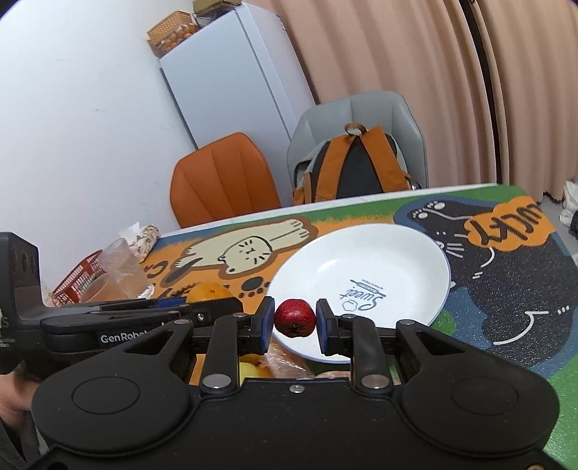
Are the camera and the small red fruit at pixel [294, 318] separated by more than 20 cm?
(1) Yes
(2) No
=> 2
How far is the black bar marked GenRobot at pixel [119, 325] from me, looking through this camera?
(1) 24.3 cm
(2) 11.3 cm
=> 2
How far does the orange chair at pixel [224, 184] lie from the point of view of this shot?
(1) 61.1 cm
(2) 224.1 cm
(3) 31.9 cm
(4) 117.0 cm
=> 4
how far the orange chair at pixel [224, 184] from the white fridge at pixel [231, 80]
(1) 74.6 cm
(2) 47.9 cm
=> 2
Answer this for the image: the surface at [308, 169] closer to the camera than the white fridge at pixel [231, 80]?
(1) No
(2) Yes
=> 2
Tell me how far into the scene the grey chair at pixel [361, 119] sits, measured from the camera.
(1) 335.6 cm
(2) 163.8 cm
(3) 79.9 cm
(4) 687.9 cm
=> 3
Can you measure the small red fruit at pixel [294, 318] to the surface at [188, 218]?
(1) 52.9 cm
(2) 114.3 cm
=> 2
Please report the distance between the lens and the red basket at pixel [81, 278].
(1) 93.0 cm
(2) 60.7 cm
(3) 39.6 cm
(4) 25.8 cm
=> 2
